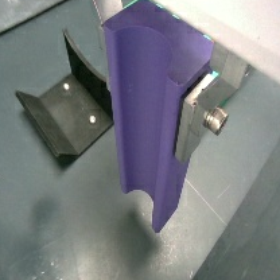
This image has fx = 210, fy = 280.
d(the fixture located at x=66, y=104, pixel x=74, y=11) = 8.7in
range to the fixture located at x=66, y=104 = 14.2in
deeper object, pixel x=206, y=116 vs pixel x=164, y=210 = pixel x=164, y=210
